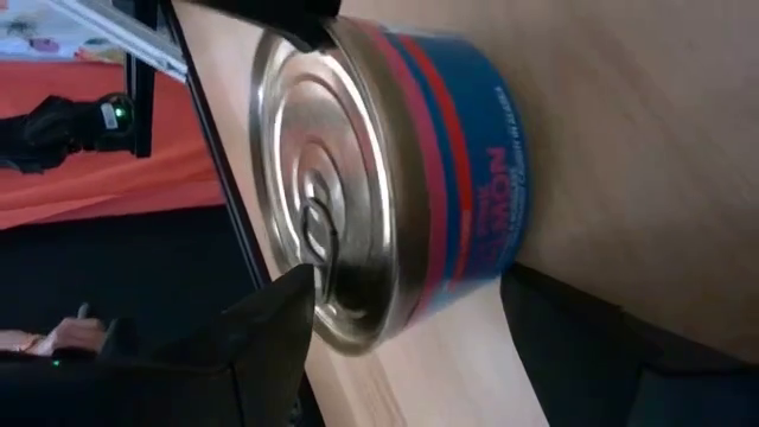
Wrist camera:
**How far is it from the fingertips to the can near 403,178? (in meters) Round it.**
0.04 m

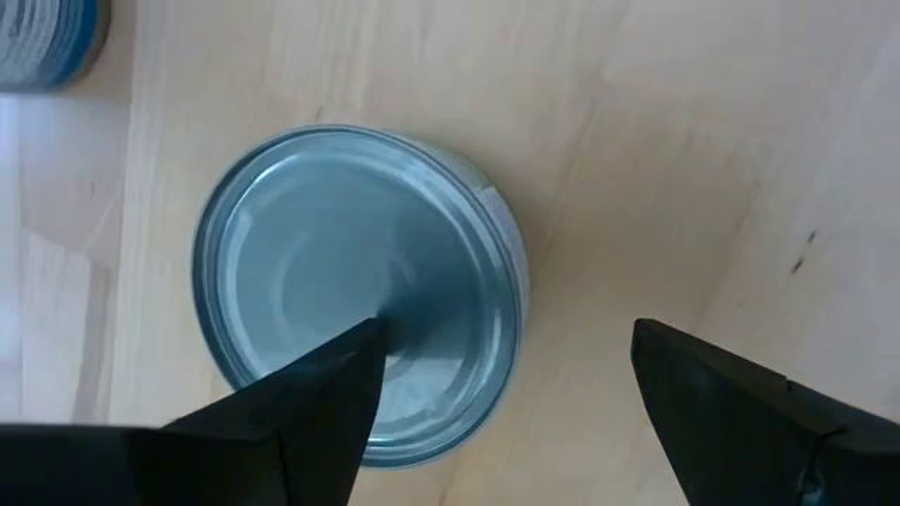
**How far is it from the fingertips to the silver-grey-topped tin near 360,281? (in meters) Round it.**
0.03 m

